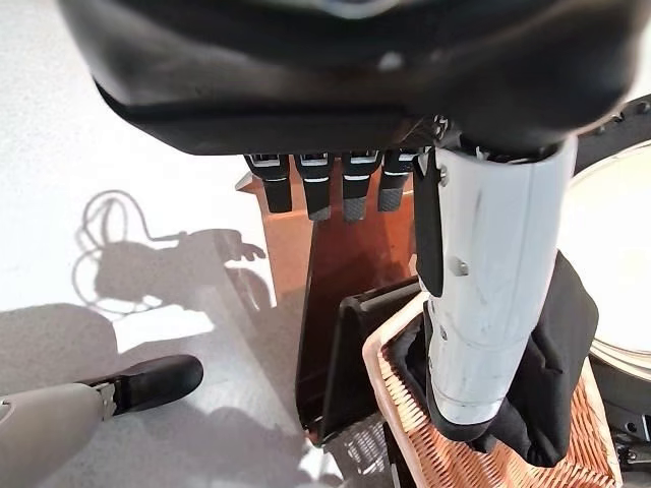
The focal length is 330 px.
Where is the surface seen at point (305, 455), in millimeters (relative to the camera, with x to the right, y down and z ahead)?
(-52, 353, 534)

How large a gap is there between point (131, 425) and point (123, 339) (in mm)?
112

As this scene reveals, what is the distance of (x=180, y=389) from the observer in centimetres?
45.3

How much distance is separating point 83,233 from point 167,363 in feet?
0.69

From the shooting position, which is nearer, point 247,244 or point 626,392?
point 626,392

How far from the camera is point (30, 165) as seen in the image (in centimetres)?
43.1

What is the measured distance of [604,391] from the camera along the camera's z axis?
1.271 feet

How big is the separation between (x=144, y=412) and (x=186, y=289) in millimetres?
170

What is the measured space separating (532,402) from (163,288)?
0.47m

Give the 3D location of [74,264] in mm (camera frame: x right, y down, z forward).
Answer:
(-348, 35, 434)

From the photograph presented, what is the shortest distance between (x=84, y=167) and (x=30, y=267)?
0.15m

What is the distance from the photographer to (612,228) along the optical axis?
1.331ft

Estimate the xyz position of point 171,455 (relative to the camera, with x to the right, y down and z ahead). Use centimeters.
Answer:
(-22.6, 29.6, 44.5)

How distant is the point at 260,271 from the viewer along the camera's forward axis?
0.56 meters

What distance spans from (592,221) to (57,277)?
68.5 centimetres

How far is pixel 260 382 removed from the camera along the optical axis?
0.52 metres

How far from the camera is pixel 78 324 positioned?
0.42m

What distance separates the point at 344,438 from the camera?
0.57m

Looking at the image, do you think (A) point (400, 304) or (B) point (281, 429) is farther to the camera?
(B) point (281, 429)

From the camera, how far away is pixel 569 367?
213 mm
